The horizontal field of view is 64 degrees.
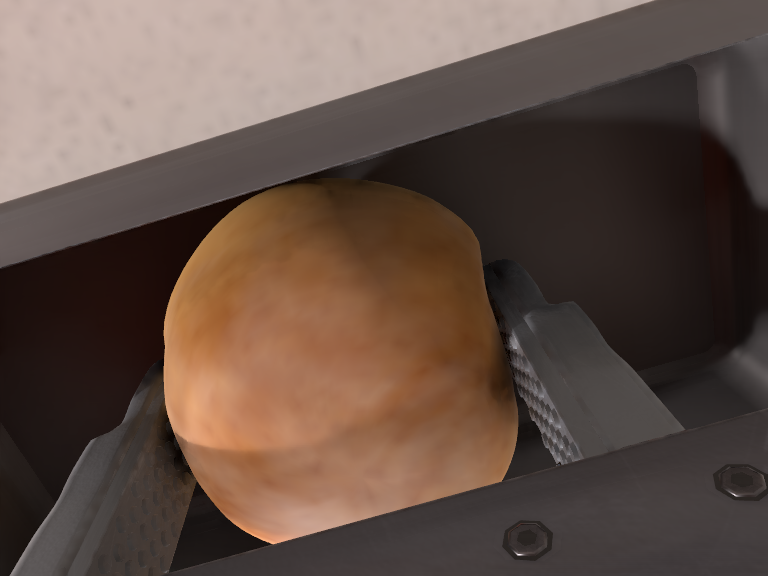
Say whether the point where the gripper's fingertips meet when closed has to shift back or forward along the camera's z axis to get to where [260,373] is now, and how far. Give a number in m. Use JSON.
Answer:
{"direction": "back", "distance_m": 0.047}

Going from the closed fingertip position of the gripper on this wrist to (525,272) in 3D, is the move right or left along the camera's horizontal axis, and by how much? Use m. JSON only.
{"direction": "right", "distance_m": 0.043}

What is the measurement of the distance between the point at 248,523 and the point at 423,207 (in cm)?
7.3

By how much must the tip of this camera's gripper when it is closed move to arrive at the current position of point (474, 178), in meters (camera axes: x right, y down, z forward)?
(0.034, -0.042, 0.000)

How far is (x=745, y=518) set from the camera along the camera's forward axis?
0.05 meters

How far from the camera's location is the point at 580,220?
0.531ft

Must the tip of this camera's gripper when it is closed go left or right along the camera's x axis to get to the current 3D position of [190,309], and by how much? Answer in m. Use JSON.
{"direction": "left", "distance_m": 0.026}

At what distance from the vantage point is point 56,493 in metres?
0.18

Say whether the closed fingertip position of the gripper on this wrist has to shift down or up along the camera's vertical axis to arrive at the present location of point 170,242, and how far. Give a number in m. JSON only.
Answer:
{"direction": "up", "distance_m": 0.026}

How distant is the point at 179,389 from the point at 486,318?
61mm

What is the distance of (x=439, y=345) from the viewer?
11.2cm

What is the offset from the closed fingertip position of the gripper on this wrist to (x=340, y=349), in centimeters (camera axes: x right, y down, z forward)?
(0.3, -0.3, -4.8)

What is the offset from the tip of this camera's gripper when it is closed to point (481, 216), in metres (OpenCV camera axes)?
(0.036, -0.033, 0.004)

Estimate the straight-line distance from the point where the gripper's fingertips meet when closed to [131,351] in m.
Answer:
0.06

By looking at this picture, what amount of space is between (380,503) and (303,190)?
2.50 inches

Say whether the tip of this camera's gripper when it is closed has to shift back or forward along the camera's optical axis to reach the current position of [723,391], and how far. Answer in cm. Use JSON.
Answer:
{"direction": "forward", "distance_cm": 1.9}

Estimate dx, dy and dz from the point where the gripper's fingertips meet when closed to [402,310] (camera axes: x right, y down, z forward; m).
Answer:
(0.014, -0.010, -0.045)

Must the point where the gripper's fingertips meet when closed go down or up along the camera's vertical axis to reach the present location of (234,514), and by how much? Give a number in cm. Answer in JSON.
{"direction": "down", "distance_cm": 3.2}

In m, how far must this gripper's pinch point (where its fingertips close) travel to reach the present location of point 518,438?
0.06

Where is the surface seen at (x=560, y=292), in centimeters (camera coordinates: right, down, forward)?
(4.9, 0.1, 17.0)
